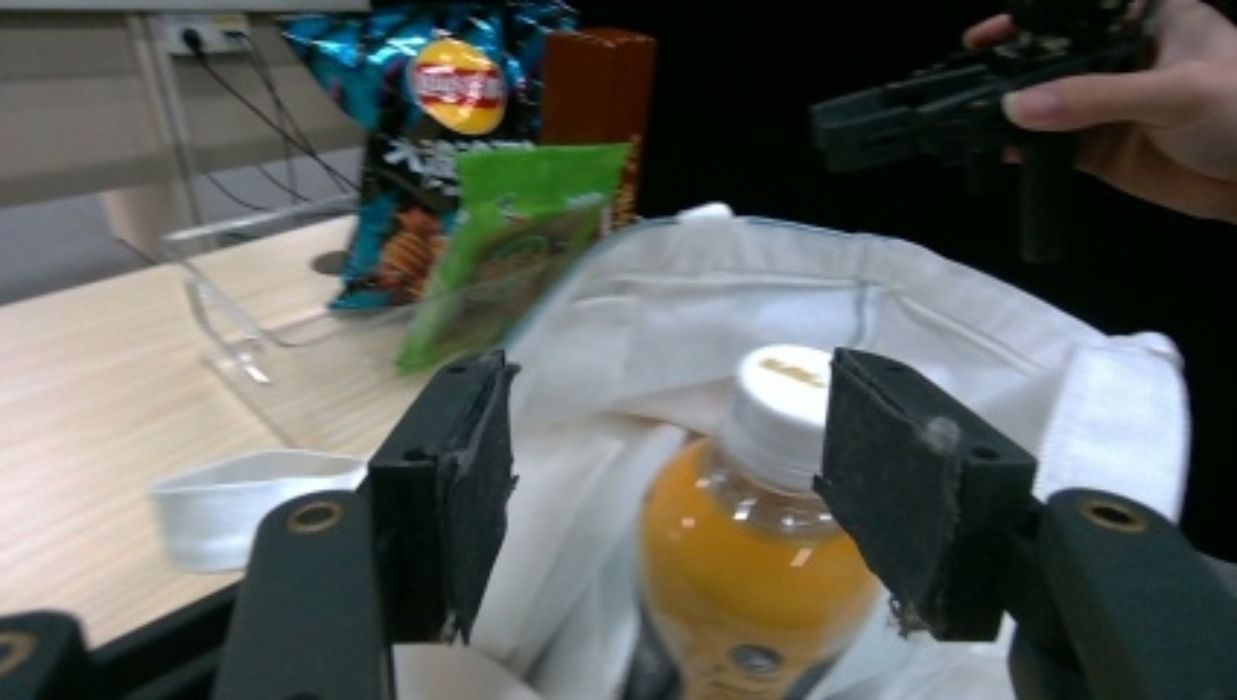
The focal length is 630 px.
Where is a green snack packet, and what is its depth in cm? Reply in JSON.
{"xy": [538, 191], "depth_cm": 32.2}
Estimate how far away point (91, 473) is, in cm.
30.3
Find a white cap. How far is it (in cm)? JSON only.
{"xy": [771, 436], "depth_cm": 12.6}
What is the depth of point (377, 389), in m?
0.335
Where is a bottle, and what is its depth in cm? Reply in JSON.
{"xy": [757, 584], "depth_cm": 13.4}
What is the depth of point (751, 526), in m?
0.136
